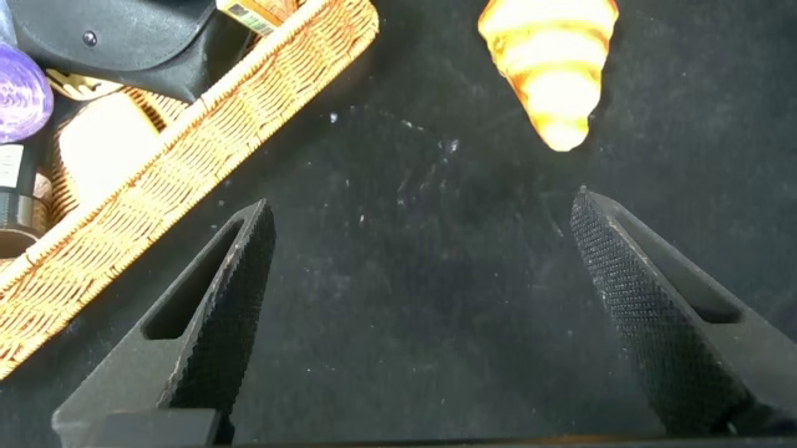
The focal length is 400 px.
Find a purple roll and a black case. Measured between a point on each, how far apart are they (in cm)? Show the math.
Purple roll: pixel (26, 92), depth ≈ 26.7 cm
Black case: pixel (169, 44), depth ≈ 26.0 cm
Difference in the image plane ≈ 10.4 cm
Depth difference = 26.7 − 26.0 = 0.7 cm
Total distance = √(difference in the image plane² + depth difference²) = √(10.4² + 0.7²) = 10.4 cm
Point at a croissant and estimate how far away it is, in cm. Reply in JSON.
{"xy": [546, 36], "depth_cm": 24.2}
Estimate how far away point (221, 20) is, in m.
0.264
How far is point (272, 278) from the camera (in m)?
0.272
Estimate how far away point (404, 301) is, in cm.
25.6
